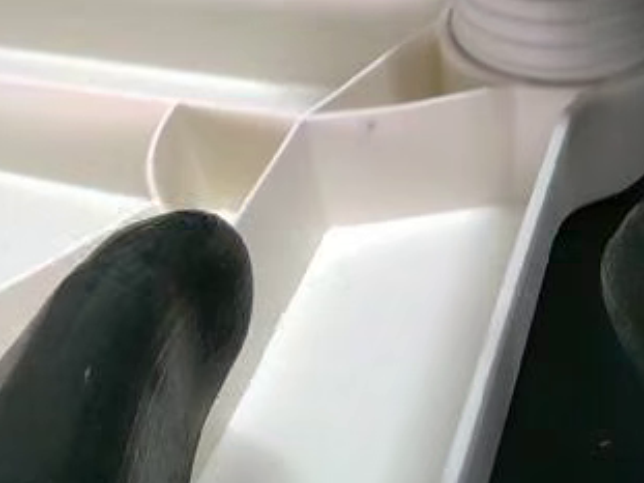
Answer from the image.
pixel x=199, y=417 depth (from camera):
89 mm
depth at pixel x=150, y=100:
195 mm
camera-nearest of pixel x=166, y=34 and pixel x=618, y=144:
pixel x=618, y=144
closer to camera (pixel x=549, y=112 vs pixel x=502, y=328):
pixel x=502, y=328
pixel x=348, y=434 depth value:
159 mm
